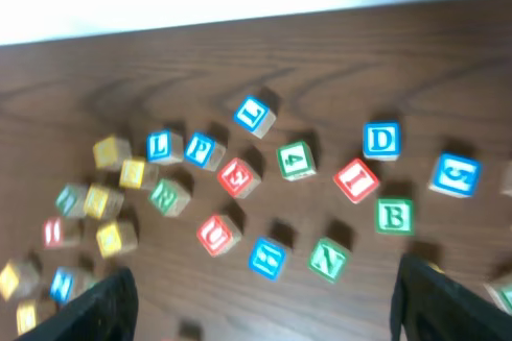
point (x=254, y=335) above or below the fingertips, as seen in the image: Below
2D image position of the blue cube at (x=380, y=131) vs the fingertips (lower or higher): Higher
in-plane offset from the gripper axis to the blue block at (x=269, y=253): Right by 9 mm / down by 140 mm
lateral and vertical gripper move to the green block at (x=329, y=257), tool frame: Right by 64 mm / down by 131 mm
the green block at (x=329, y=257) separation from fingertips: 228 mm
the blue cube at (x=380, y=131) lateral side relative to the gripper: Right
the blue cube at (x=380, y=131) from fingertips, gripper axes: Right by 110 mm / down by 27 mm / forward by 223 mm
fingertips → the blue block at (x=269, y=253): 237 mm
